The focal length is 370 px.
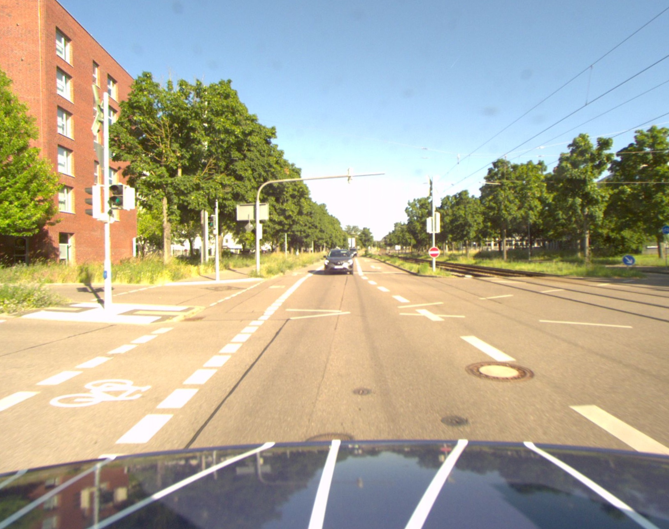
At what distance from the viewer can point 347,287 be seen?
54.1 feet

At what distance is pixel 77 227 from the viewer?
1219 inches

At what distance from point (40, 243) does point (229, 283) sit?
62.9 feet

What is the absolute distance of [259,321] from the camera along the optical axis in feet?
29.6

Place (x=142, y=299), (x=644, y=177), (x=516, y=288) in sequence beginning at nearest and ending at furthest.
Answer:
(x=142, y=299)
(x=516, y=288)
(x=644, y=177)

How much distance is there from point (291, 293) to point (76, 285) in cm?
841

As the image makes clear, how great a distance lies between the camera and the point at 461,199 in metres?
44.4

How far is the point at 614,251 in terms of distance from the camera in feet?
158

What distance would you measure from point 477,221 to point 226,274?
30428mm

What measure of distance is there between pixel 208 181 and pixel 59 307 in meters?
12.4

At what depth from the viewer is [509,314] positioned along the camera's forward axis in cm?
944

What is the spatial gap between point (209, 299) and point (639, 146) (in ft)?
125

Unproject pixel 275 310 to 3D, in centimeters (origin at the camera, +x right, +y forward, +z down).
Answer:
(-166, 1053, 128)

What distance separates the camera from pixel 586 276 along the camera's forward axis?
19.3 meters

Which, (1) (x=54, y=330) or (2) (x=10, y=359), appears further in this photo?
(1) (x=54, y=330)

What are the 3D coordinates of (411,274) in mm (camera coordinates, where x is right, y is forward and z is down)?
(4862, 23469, 576)

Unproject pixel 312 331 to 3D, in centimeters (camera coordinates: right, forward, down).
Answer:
(-46, 792, 139)

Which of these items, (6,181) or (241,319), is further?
(6,181)

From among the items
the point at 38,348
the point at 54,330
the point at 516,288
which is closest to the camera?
the point at 38,348

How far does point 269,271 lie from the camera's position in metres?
22.2

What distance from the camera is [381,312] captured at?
32.7ft

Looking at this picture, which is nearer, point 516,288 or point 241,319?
point 241,319

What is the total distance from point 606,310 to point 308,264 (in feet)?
81.9
